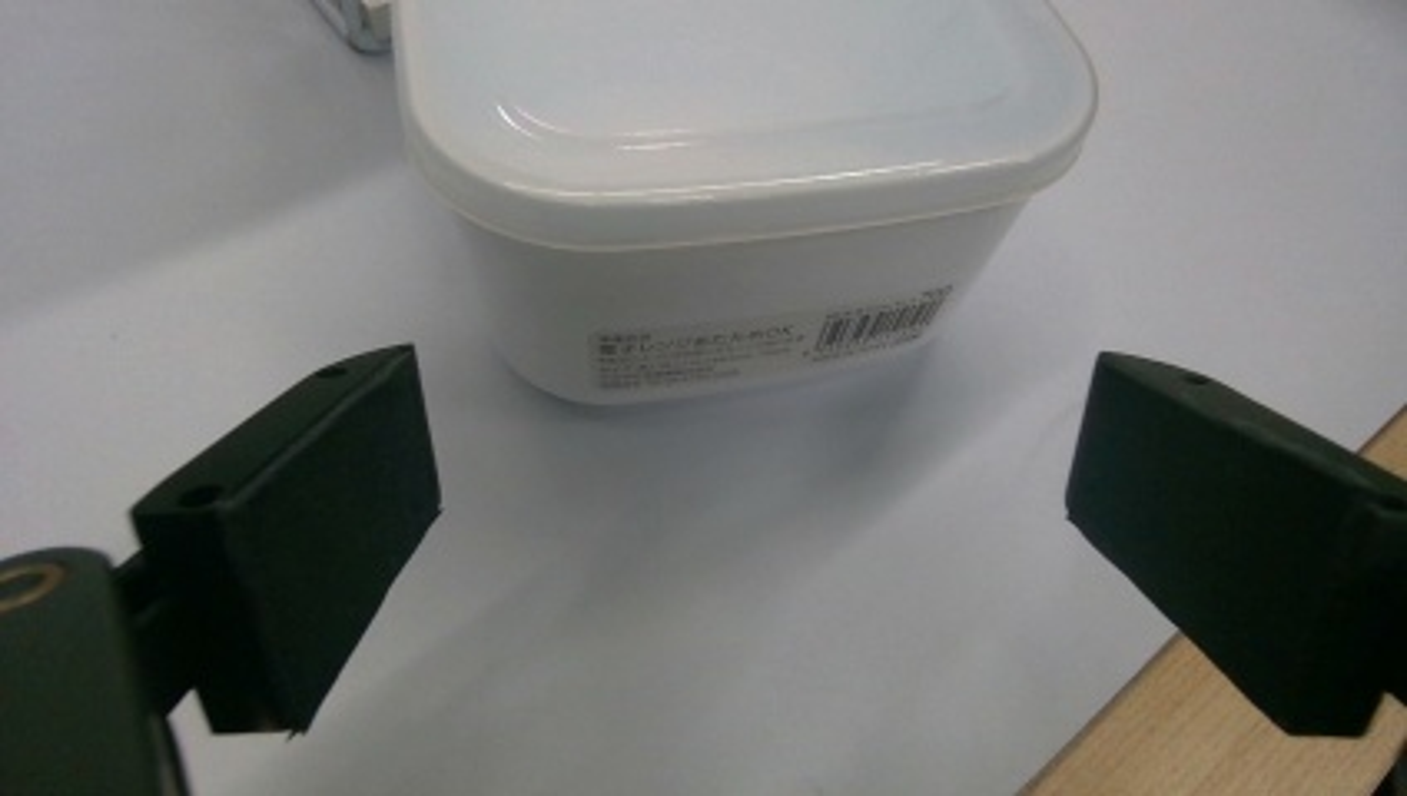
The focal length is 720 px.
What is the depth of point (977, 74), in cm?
12.0
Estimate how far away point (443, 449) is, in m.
0.145
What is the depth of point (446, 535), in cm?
13.6
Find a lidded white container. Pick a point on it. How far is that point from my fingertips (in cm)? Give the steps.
Where the fingertips would meet: pixel (768, 411), depth ≈ 11.2 cm
Lidded white container: pixel (748, 184), depth ≈ 10.1 cm
Ahead = object depth - fingertip depth = 10.1 - 11.2 = -1.1 cm
Right of the fingertips ≈ -0.4 cm
Down from the fingertips ≈ -3.2 cm
Straight-line distance = √(ahead² + right² + down²) = √((-1.1)² + (-0.4)² + (-3.2)²) = 3.4 cm
